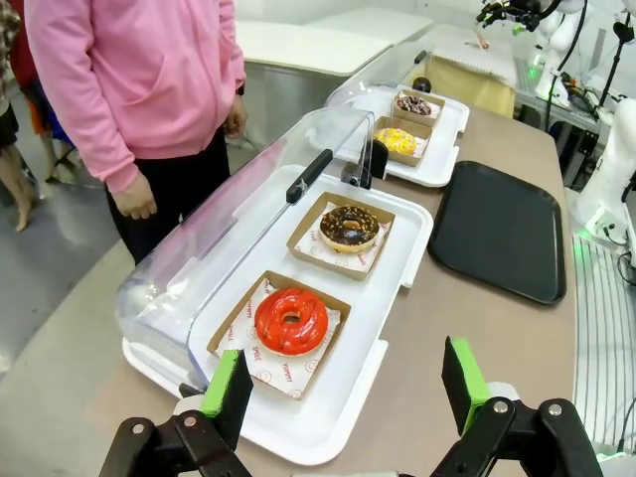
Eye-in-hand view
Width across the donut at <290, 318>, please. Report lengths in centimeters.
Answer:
9.1
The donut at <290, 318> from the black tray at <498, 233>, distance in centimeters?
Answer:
42.0
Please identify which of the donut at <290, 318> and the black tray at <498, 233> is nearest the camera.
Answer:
donut
